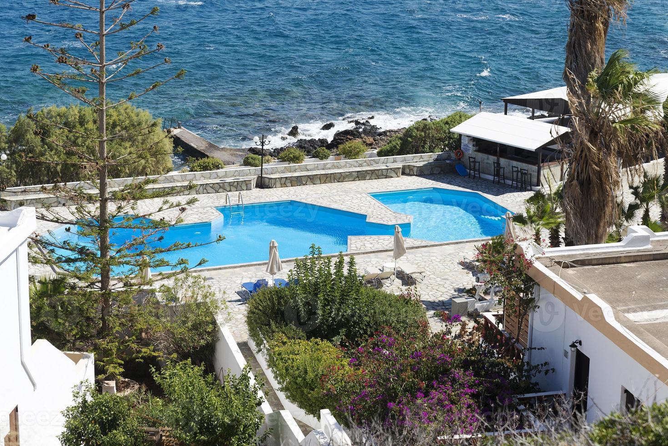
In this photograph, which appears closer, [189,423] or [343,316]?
[189,423]

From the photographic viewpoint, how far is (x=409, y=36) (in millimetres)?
76553

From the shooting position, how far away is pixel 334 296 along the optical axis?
12204 millimetres

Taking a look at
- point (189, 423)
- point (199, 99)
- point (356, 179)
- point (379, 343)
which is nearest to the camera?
point (189, 423)

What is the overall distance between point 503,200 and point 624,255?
42.1 feet

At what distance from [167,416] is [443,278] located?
29.9 feet

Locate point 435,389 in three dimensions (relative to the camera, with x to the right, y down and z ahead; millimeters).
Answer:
(1337, 2188, 9047)

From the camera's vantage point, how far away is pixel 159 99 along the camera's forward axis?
182 feet

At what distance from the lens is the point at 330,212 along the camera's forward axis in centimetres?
2278

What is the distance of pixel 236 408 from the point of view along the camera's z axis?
892 cm

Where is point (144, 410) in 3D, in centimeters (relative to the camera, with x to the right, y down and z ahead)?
(-285, 282, 1035)

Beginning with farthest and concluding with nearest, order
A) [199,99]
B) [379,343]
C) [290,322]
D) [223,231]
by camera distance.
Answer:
[199,99]
[223,231]
[290,322]
[379,343]

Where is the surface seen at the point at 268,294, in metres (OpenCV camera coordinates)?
(-1.23, 1.35, 12.92)

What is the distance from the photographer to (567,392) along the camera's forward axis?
30.7ft

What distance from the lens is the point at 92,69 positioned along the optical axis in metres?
12.1

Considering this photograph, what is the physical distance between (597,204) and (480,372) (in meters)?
4.23

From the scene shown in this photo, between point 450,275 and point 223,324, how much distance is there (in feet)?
20.4

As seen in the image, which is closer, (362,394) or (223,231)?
(362,394)

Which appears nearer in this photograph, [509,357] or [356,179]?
[509,357]

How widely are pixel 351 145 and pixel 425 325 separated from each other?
17.9 meters

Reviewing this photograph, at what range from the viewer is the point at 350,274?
42.0ft

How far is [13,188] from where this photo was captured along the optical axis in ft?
72.6

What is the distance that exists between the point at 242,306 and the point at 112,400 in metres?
6.01
